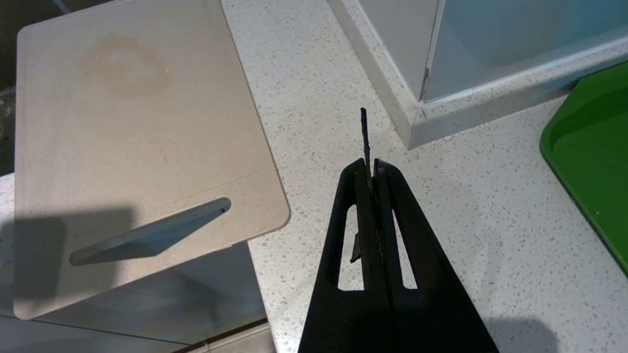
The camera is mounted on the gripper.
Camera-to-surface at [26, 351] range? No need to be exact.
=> 25in.
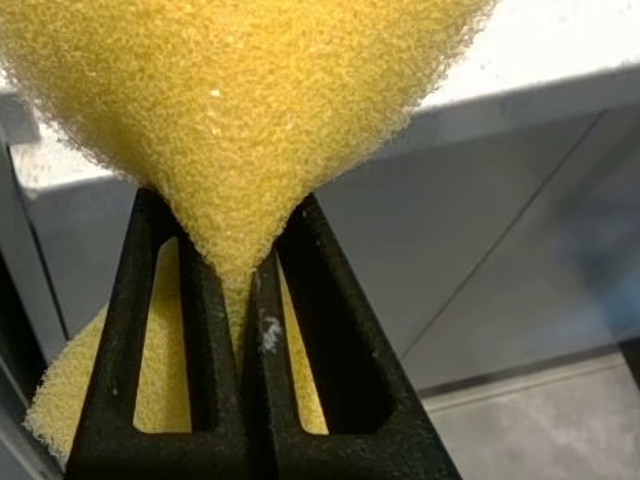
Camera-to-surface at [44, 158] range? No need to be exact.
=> 14in.
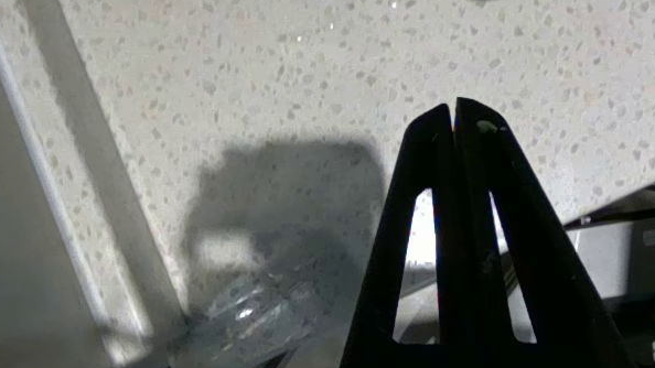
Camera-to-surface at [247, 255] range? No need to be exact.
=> 12in.
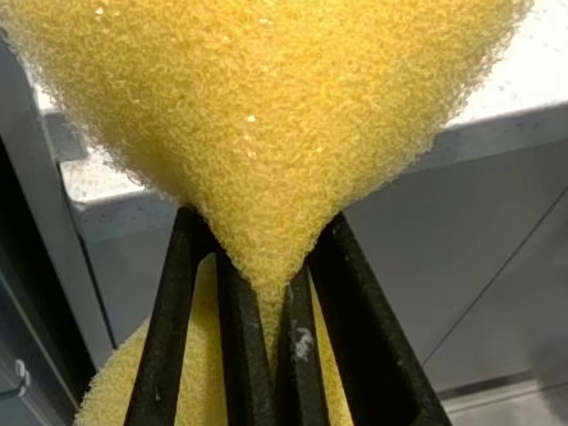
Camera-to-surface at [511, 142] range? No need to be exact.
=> 17in.
